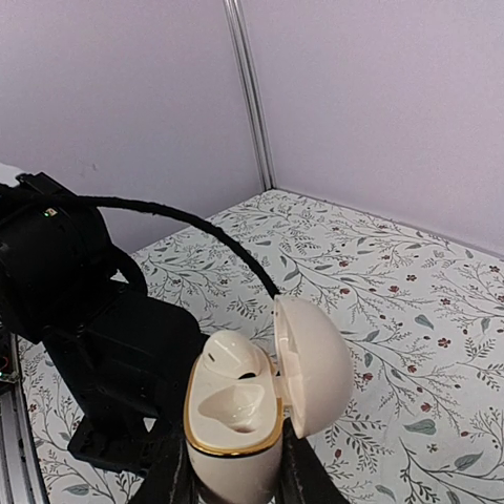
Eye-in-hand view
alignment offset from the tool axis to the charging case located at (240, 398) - 0.0 inches to the right, 0.9 inches up
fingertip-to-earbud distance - 1.0 inches
